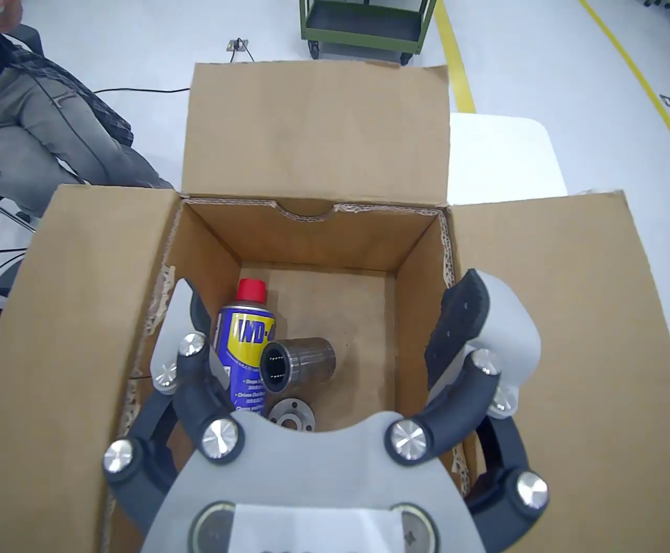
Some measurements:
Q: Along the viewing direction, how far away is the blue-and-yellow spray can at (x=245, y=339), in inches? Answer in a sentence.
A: Relative to the camera, the blue-and-yellow spray can at (x=245, y=339) sits at a depth of 10.0 inches.
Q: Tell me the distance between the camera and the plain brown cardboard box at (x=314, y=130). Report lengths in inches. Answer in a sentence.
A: The plain brown cardboard box at (x=314, y=130) is at a depth of 8.1 inches.
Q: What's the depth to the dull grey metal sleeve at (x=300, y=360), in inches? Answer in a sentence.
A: The picture puts the dull grey metal sleeve at (x=300, y=360) at a depth of 9.4 inches.
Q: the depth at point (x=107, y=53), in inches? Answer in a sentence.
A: In camera coordinates, point (x=107, y=53) has a depth of 52.9 inches.
